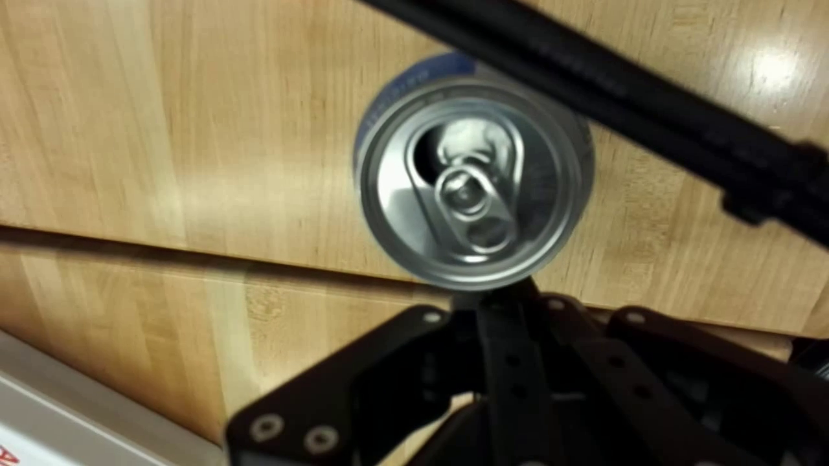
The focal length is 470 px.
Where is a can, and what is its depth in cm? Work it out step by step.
Position in the image: (473, 149)
Edge pixels: (360, 124), (570, 232)
Size in the image = √((570 - 360)² + (232 - 124)²) = 236 px
Actual size ≈ 5.7 cm
Distance from the camera = focal length · actual size / size in the image = 470 · 5.7 / 236 = 11.4 cm
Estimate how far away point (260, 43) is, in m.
0.230
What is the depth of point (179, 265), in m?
0.299
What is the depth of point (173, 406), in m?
0.352
